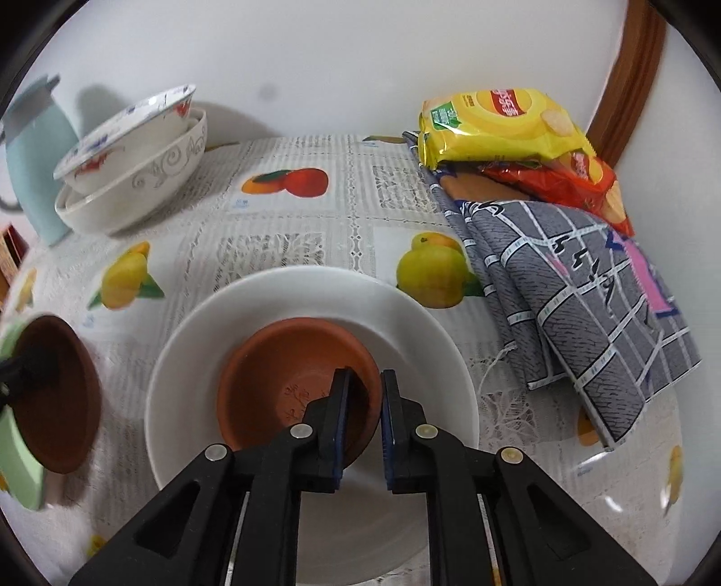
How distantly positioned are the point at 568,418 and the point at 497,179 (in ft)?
0.796

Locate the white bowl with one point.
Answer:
(316, 289)

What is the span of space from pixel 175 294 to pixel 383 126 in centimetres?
31.4

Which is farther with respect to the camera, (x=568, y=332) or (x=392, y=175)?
(x=392, y=175)

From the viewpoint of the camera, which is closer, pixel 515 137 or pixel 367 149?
pixel 515 137

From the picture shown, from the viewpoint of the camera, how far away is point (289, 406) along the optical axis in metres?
0.115

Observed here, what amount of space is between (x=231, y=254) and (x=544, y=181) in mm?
306

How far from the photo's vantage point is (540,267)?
137 millimetres

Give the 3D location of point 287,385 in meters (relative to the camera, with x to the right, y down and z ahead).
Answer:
(-0.035, 0.034, 0.116)

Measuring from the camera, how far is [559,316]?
0.122 metres

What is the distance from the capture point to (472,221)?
17.5 centimetres

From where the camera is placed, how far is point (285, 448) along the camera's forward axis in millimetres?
68

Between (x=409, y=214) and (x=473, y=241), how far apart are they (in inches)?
2.36

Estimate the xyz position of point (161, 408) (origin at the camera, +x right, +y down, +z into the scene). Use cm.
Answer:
(-7.6, 3.8, 7.8)

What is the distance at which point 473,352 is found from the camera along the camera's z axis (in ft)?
0.532

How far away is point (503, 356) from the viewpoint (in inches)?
6.40

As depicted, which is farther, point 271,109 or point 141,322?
point 271,109

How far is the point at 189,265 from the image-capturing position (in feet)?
0.570

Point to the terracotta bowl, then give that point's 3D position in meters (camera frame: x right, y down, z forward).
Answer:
(280, 370), at (-0.038, 0.027, 0.115)
